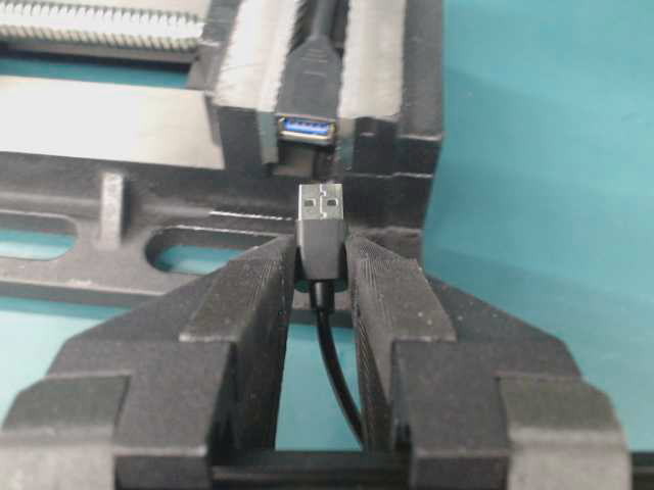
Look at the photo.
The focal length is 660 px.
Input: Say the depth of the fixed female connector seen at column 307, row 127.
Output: 0.192 m
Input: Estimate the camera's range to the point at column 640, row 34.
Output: 0.319 m
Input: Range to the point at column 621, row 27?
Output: 0.322 m
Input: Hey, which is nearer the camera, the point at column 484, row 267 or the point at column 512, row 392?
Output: the point at column 512, row 392
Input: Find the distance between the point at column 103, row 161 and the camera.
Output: 0.213 m
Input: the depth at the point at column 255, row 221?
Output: 0.225 m
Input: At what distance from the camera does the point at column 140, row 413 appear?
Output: 0.074 m
